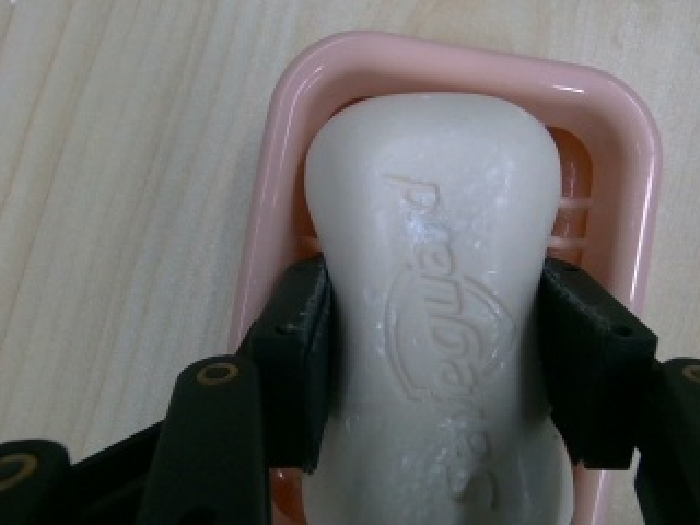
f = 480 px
the pink soap dish at (287, 121) distance to camera - 102 mm
the spot at (110, 108) distance to camera - 137 mm
nearest pick (the spot at (73, 423), the spot at (648, 488)) - the spot at (648, 488)
depth of the spot at (436, 101) - 80 mm
measured depth of the spot at (40, 412) - 139 mm
direct distance the spot at (648, 488)–the pink soap dish at (287, 121) - 92 mm
